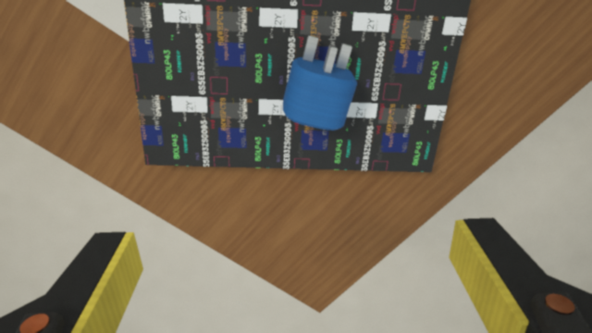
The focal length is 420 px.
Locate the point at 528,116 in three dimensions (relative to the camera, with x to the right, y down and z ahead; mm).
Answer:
(186, -40, 334)

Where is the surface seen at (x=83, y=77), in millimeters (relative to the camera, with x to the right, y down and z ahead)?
(-155, -65, 305)

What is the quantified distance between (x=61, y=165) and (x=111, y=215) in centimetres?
23.5

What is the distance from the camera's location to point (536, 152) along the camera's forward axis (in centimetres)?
140.3

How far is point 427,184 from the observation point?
0.36 meters

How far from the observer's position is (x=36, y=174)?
136.7cm

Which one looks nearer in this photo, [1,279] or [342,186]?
[342,186]

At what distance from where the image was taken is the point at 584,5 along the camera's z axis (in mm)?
295

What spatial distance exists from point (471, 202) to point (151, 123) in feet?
4.61

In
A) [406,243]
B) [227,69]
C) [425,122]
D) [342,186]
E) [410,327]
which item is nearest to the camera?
[227,69]

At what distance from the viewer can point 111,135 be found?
327 mm

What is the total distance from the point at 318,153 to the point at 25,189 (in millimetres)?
1421

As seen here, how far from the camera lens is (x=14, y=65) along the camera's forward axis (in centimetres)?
29.9

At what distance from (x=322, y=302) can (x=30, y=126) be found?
302mm

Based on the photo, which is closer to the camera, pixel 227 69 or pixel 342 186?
pixel 227 69

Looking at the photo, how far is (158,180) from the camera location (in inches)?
13.69

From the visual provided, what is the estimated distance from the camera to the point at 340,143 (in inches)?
12.14
